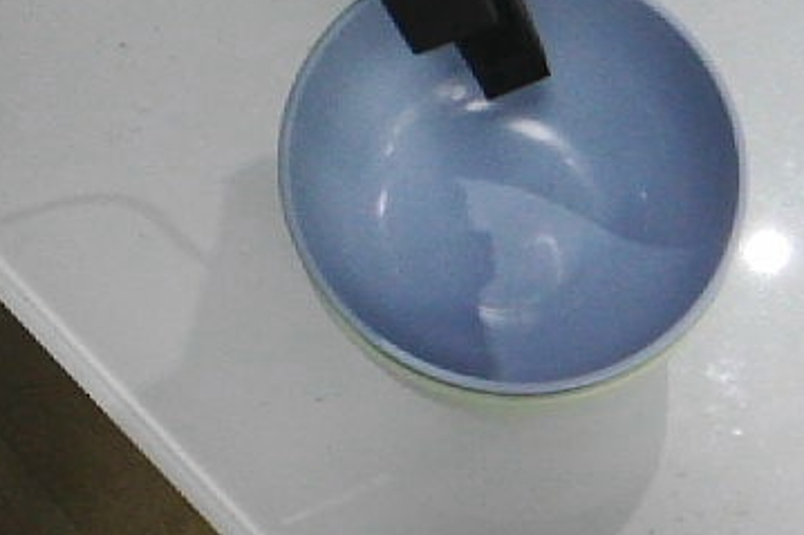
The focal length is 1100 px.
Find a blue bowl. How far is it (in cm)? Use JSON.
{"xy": [525, 240], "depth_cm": 37.7}
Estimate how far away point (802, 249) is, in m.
0.399
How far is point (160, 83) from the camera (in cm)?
42.2
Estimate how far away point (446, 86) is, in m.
0.359
